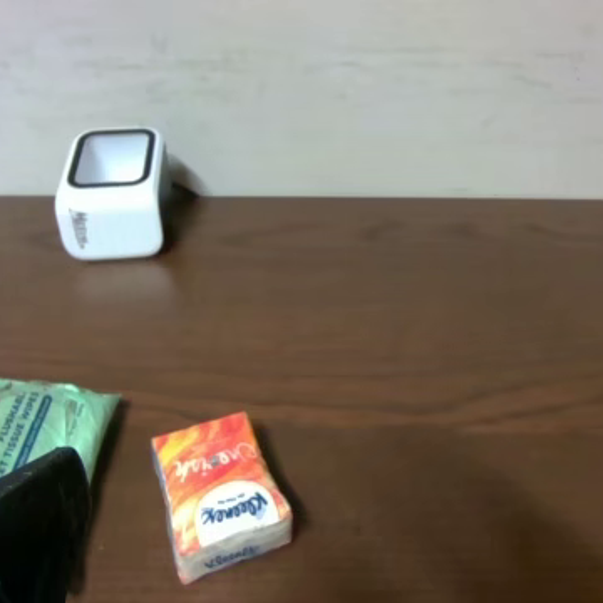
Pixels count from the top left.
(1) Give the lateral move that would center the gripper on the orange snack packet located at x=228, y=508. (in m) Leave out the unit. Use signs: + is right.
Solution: -0.057
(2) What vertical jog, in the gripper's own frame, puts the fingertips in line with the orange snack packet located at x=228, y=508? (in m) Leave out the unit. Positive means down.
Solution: 0.114
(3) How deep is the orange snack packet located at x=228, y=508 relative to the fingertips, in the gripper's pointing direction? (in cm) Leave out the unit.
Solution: 10.9
